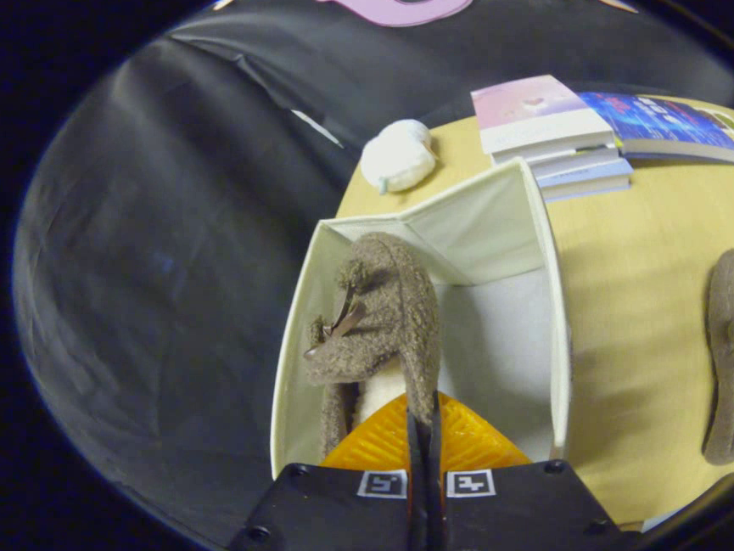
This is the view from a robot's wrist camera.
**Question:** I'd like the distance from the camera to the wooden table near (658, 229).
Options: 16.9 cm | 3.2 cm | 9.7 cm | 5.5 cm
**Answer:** 16.9 cm

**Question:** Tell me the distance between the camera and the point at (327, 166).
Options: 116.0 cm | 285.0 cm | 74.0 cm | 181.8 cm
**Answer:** 74.0 cm

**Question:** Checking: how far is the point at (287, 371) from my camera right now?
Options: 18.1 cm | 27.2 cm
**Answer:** 18.1 cm

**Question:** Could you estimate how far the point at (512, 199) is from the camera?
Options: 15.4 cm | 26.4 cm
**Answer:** 15.4 cm

